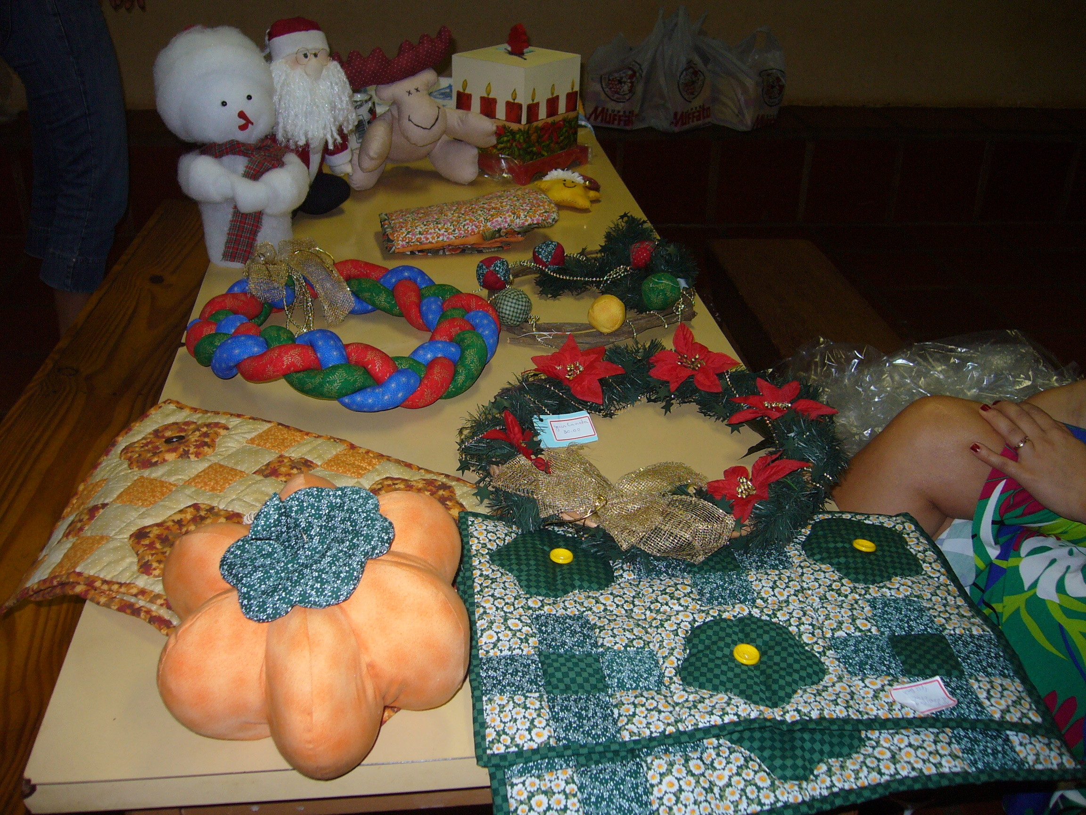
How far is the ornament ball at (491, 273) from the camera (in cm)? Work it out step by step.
Opposite edges: (476, 273), (510, 273)
Physical size: about 5.0 cm
Size in the image = 510 - 476 = 34 px
Focal length: about 1100 px
Depth = focal length * physical size / size in the image = 1100 * 5.0 / 34 = 161.8 cm
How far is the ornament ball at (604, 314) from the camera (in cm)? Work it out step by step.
Opposite edges: (607, 294), (607, 333)
Physical size: about 5.4 cm
Size in the image = 333 - 294 = 39 px
Depth = focal length * physical size / size in the image = 1100 * 5.4 / 39 = 152.3 cm
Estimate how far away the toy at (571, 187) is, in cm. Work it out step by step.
Opposite edges: (535, 182), (597, 201)
Physical size: about 12.3 cm
Size in the image = sqrt((597 - 535)^2 + (201 - 182)^2) = 65 px
Depth = focal length * physical size / size in the image = 1100 * 12.3 / 65 = 208.2 cm
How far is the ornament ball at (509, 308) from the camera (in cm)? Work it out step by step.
Opposite edges: (505, 287), (523, 322)
Physical size: about 5.3 cm
Size in the image = sqrt((523 - 505)^2 + (322 - 287)^2) = 39 px
Depth = focal length * physical size / size in the image = 1100 * 5.3 / 39 = 149.5 cm
